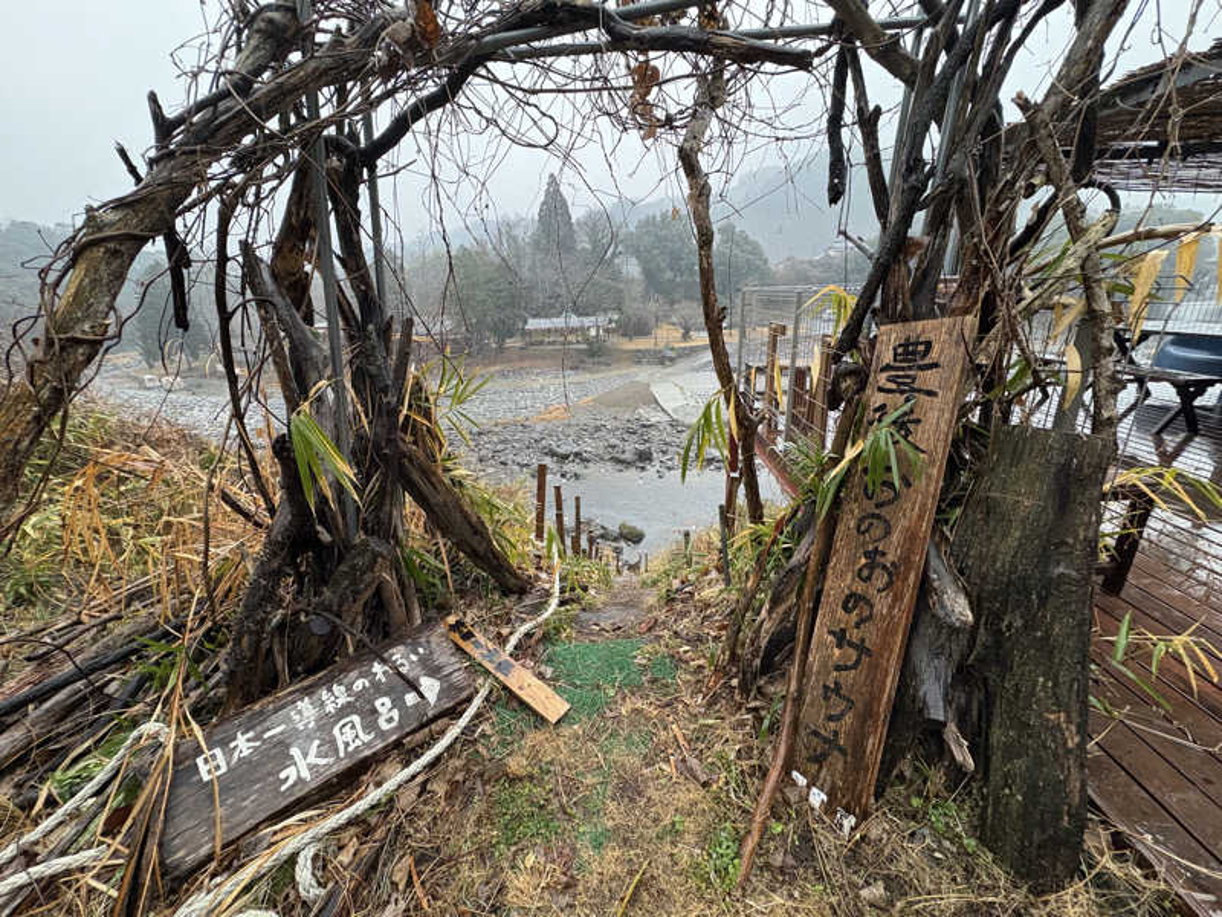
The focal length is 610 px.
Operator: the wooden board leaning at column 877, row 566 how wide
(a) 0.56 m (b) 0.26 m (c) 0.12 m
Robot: (b) 0.26 m
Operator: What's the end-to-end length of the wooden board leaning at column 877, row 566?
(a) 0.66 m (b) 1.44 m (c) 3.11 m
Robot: (b) 1.44 m
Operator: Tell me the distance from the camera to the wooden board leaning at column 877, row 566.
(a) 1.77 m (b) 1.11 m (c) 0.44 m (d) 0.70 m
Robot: (a) 1.77 m
